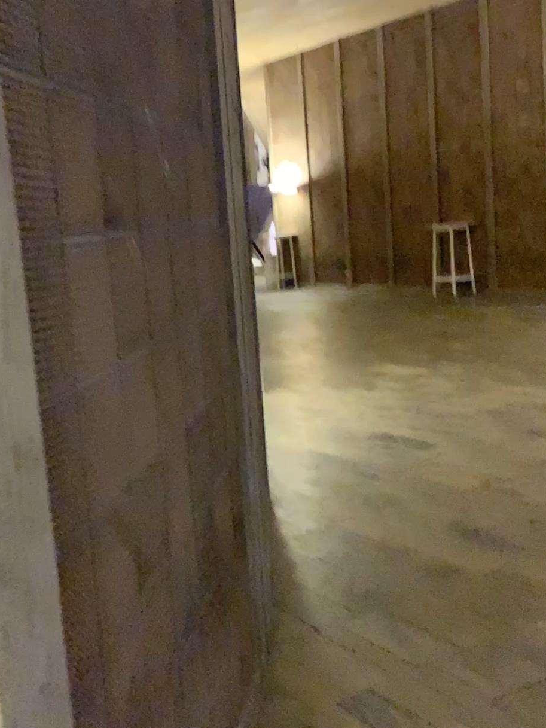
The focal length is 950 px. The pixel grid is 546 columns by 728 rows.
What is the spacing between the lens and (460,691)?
10.0ft

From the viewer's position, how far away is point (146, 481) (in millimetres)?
2090

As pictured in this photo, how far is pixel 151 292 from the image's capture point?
2201 mm

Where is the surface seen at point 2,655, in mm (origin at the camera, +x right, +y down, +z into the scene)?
(-361, 391, 1256)

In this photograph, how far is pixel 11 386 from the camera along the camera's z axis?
133cm

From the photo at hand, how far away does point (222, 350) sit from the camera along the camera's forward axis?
3002 mm

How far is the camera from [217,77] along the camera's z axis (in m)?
3.14

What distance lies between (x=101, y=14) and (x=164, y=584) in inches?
49.1

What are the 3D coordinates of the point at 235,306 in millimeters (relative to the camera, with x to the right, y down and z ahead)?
(-124, -192, 3164)

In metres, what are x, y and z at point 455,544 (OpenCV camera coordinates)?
(0.81, 0.80, 4.30)

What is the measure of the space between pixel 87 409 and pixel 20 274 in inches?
15.4

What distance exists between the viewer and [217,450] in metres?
2.88

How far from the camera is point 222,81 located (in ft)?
10.6

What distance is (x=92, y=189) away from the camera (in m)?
1.79

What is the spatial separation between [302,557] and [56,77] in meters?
3.01
